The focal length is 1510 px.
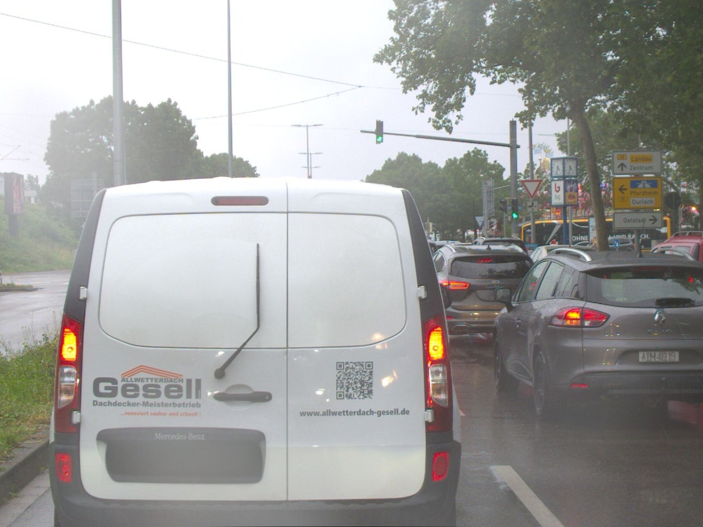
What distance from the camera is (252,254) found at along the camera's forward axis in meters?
6.03

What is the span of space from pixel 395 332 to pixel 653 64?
33.4 meters

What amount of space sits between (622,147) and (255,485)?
127ft

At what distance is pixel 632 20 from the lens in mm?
37881

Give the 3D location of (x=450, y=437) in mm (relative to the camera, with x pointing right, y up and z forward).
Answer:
(400, -702, 6112)

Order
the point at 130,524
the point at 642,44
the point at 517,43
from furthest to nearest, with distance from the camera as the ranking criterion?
the point at 517,43 > the point at 642,44 > the point at 130,524

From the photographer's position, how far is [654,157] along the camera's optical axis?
4357 cm

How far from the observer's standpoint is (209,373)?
6.00 meters

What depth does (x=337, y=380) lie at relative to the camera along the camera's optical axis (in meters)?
6.04

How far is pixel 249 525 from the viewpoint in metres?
5.92

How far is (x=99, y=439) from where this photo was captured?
605 cm

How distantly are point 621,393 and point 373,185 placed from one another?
6325 mm

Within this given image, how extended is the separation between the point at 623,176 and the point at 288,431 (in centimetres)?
3854

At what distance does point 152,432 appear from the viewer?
597 centimetres

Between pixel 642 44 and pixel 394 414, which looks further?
pixel 642 44

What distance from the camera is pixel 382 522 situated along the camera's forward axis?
6006mm

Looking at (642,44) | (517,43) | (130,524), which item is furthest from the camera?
(517,43)

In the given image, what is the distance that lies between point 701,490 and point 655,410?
736mm

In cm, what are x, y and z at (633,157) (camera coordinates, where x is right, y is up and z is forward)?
(816, 305, 4360)

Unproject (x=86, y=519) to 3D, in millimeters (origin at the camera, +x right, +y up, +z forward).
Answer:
(-1048, -1005, 5941)

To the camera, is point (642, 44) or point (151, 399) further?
point (642, 44)

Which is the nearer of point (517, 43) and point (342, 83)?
point (342, 83)

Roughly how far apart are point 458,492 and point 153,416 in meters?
1.26
